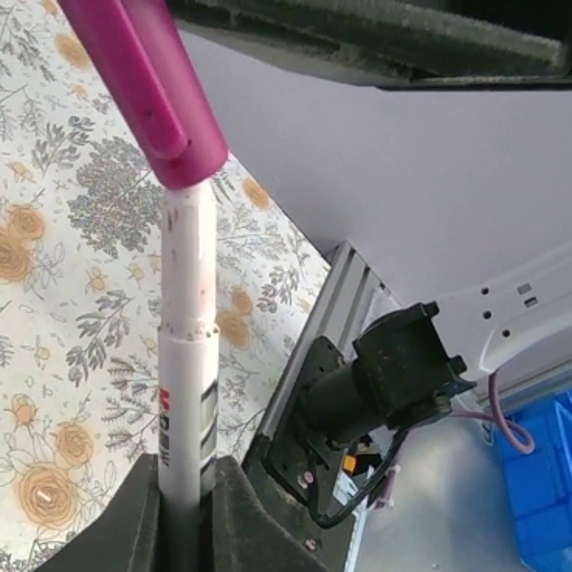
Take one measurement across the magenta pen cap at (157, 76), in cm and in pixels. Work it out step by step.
Actual size ≈ 1.1 cm
Edge pixels: (115, 100), (188, 59)
Size in the image = sqrt((188 - 115)^2 + (100 - 59)^2) = 84 px
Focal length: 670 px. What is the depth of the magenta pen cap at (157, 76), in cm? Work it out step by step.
Distance from the camera = focal length * actual size / size in the image = 670 * 1.1 / 84 = 8.8 cm
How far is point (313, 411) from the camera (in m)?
0.582
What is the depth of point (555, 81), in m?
0.106
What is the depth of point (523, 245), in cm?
77.0
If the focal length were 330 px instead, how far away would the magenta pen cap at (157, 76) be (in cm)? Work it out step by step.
Distance from the camera = focal length * actual size / size in the image = 330 * 1.1 / 84 = 4.3 cm
